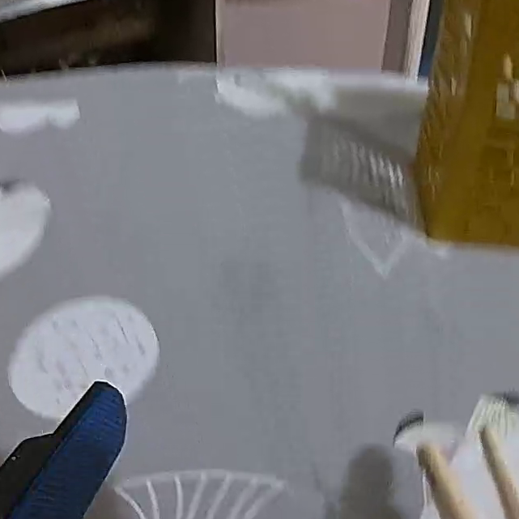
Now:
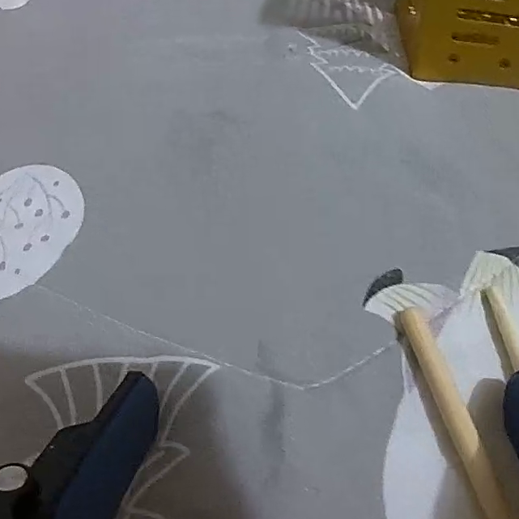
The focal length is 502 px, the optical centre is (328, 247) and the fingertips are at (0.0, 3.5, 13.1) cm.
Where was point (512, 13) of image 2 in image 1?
[516, 189]
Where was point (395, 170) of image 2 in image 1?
[416, 327]
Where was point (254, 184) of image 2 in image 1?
[303, 336]
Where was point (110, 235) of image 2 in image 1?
[183, 372]
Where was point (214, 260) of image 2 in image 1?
[273, 399]
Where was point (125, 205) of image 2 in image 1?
[189, 345]
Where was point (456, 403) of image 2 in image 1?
[464, 515]
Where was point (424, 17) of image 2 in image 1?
[442, 190]
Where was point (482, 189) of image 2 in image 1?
[485, 343]
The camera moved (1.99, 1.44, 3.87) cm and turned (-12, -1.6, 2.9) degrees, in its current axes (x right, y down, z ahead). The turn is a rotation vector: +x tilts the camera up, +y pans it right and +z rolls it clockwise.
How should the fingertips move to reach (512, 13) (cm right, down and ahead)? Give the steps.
In image 1: (516, 189)
Lens distortion: too large to triangulate
Estimated depth ≈ 17.3 cm
Right of the camera ≈ 7.3 cm
Down from the camera ≈ -9.2 cm
Offset = (right, down, depth) − fingertips = (7.3, -9.2, 17.3) − (0.0, 3.5, 13.1) = (7.3, -12.7, 4.2) cm
Between the fingers? no
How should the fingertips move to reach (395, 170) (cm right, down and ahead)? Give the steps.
In image 1: (416, 327)
Lens distortion: too large to triangulate
Estimated depth ≈ 16.4 cm
Right of the camera = (x − centre x) × depth / focal length = (395 − 328) × 16.4 / 502 = 2.2 cm
Down from the camera = (y − centre y) × depth / focal length = (170 − 247) × 16.4 / 502 = -2.5 cm
Offset = (right, down, depth) − fingertips = (2.2, -2.5, 16.4) − (0.0, 3.5, 13.1) = (2.2, -6.0, 3.3) cm
Between the fingers? no
